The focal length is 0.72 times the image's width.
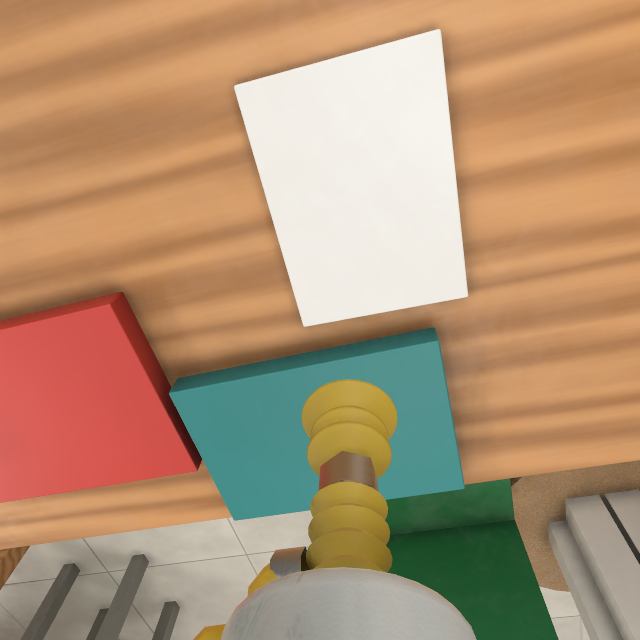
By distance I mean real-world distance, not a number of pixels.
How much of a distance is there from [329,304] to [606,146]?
0.264 meters

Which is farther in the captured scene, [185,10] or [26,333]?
[26,333]

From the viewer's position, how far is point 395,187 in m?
0.391

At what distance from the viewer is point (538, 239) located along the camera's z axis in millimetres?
413

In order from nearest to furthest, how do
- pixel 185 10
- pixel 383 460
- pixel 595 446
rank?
pixel 383 460 → pixel 185 10 → pixel 595 446

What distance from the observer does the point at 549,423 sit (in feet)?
1.668

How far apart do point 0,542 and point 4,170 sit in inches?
21.48

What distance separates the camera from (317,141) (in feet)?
1.239

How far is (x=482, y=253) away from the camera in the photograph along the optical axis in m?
0.422

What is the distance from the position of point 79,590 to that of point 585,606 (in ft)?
6.392

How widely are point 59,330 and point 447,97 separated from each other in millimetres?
406

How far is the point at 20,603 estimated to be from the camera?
2033 mm

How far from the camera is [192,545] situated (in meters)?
1.777

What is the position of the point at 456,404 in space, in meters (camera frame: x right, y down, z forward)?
(0.148, 0.091, 0.504)

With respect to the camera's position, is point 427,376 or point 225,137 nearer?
point 225,137

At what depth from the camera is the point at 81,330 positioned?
17.76 inches

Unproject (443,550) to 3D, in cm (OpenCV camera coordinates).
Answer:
(25.1, 46.9, 94.9)

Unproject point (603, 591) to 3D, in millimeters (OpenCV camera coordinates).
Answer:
(543, 520, 892)

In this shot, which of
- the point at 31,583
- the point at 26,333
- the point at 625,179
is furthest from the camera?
the point at 31,583

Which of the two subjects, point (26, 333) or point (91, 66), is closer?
point (91, 66)

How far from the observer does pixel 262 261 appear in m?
0.438

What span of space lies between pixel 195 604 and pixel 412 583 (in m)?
2.286

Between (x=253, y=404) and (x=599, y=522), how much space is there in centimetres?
86.8
